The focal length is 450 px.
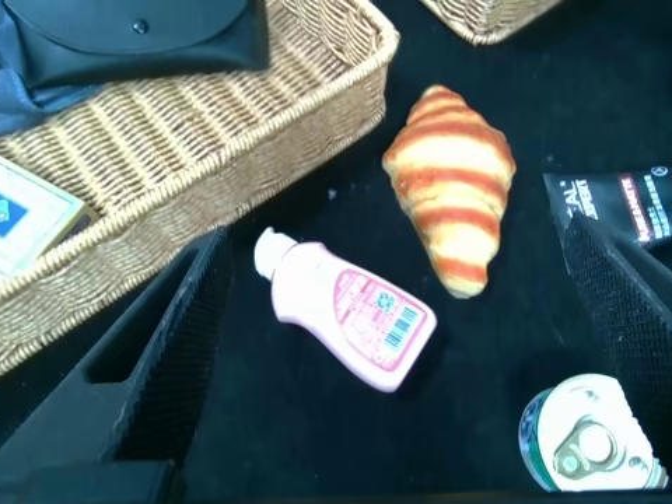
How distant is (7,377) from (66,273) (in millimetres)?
86

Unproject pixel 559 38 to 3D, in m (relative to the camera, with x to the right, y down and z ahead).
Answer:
(0.188, -0.180, 0.366)

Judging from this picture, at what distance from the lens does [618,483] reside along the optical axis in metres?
0.210

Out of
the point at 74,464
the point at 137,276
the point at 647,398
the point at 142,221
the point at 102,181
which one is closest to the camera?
the point at 74,464

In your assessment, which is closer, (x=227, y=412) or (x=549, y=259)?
(x=227, y=412)

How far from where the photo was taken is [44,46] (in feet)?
1.017

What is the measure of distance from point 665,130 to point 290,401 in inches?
13.34

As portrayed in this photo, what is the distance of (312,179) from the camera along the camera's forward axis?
0.314 m

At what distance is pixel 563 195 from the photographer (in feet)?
0.999

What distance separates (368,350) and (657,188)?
21.4 centimetres

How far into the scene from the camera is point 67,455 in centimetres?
6.5

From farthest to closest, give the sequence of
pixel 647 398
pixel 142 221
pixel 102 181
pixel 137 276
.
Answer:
pixel 102 181, pixel 137 276, pixel 142 221, pixel 647 398

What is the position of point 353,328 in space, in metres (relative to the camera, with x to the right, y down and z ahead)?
(0.010, 0.041, 0.245)

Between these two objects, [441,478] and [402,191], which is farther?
[402,191]

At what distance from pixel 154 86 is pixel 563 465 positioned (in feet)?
1.158

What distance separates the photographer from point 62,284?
24.0 centimetres

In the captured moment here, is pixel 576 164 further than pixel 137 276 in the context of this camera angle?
Yes

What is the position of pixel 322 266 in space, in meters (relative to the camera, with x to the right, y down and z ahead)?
(-0.007, 0.008, 0.260)

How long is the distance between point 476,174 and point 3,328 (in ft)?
0.884

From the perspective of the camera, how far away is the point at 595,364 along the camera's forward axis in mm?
264

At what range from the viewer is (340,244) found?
0.296 m

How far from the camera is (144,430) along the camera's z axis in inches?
2.94

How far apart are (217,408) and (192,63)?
0.764 ft
